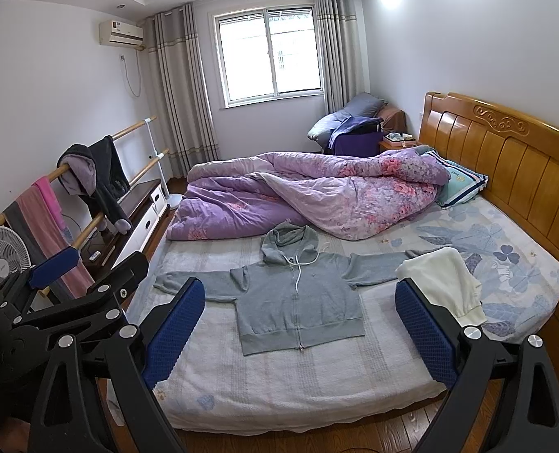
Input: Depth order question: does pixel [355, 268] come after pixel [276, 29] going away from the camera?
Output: nope
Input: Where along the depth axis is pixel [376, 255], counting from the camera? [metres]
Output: 1.07 metres
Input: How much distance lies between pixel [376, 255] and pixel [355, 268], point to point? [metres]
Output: 0.13 metres
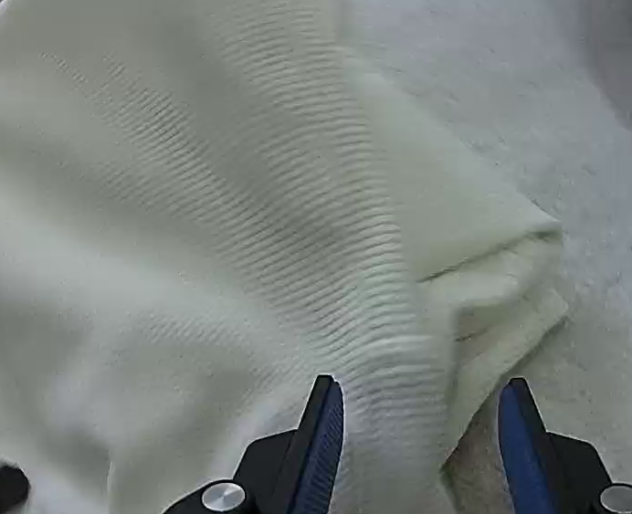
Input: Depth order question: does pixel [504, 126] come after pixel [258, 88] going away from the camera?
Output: yep
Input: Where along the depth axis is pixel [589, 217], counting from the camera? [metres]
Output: 0.18 metres
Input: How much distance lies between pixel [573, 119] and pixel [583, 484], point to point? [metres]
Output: 0.15 metres
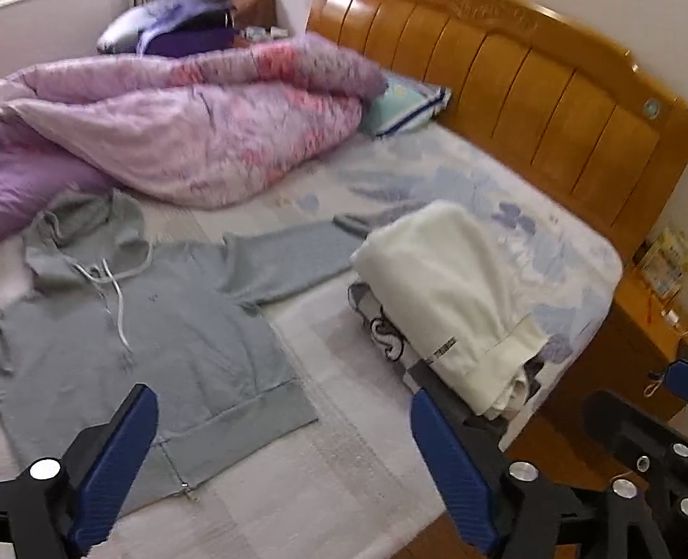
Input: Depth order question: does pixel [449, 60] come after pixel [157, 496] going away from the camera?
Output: yep
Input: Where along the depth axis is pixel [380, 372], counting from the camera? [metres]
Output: 0.63 metres
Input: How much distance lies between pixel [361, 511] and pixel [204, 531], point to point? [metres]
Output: 0.21 metres
